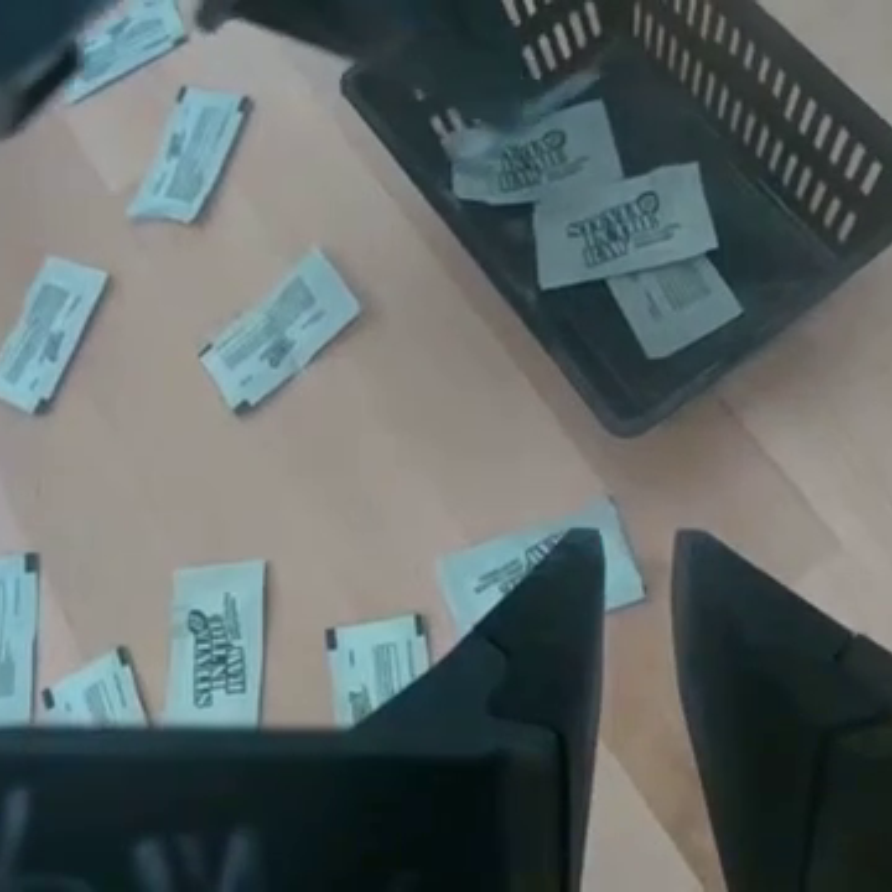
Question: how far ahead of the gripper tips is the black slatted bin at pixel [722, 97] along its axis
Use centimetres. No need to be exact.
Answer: Close to 20 centimetres.

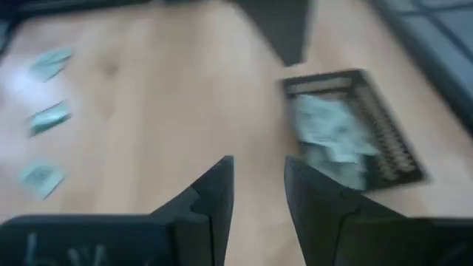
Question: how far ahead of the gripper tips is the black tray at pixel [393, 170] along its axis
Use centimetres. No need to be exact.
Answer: Close to 14 centimetres.

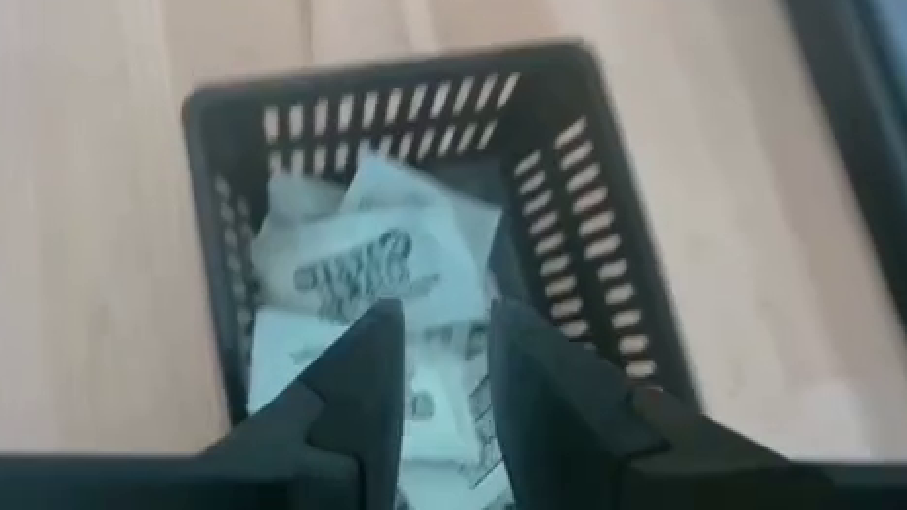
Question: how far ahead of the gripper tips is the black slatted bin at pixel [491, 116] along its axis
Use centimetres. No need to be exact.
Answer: Close to 10 centimetres.

